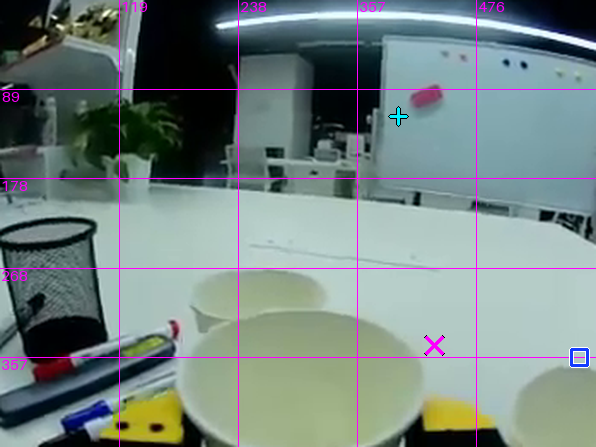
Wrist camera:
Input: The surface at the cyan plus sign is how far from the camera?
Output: about 124.1 cm
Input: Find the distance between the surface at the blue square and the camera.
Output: about 23.9 cm
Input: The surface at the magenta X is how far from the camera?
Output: about 28.8 cm
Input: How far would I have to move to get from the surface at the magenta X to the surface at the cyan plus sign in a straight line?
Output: about 110.4 cm
